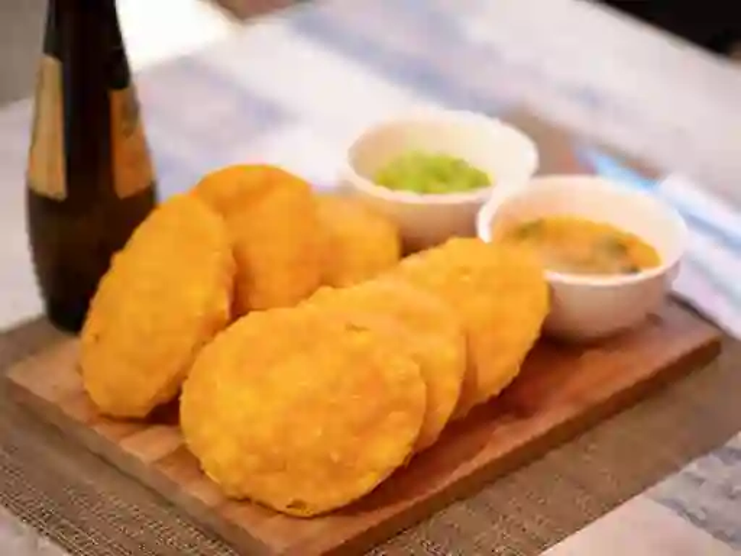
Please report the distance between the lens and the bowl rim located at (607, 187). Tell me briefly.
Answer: Looks like 47 in.
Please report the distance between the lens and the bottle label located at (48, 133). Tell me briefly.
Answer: Looks like 44 in.
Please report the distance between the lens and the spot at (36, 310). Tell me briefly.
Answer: Looks like 46 in.
